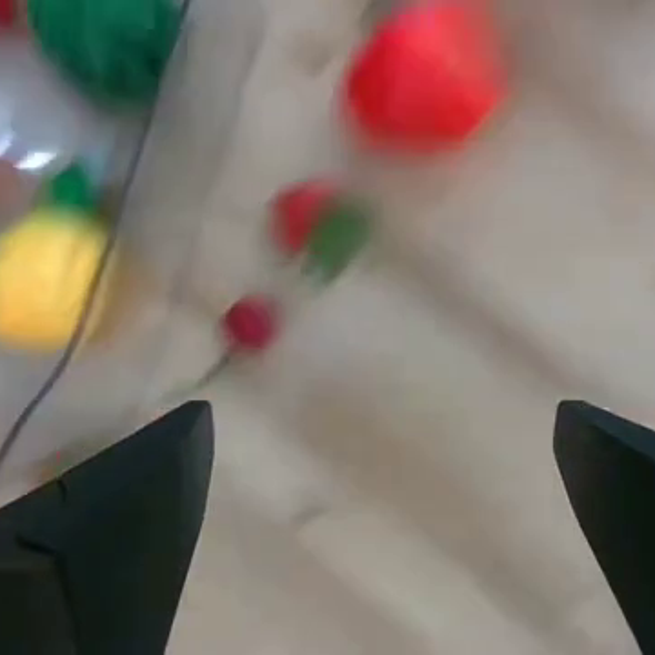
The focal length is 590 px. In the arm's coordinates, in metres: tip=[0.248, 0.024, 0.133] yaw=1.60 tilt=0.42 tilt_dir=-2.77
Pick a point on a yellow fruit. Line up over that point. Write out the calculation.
Yellow fruit: pixel (39, 266)
Going straight down, the gripper lands at: (421, 383)
Error right in the picture ≈ -0.142 m
Error up in the picture ≈ 0.045 m
Picture right, in the arm's axes = (cos(yaw), sin(yaw)) = (cos(1.60), sin(1.60)) = (-0.029, 1.000)
Picture up, in the arm's axes = (-sin(yaw), cos(yaw)) = (-1.000, -0.029)
Move = error right · picture right + error up · picture up = -0.142 · (-0.029, 1.000) + 0.045 · (-1.000, -0.029) = (-0.041, -0.143) m
Target = tip + move = (0.248, 0.024) + (-0.041, -0.143) = (0.207, -0.119) m
Length of the move = √((-0.041)² + (-0.143)²) = 0.149 m
Lined up already (within 0.02 m)? 0.149 ≥ 0.02, so no
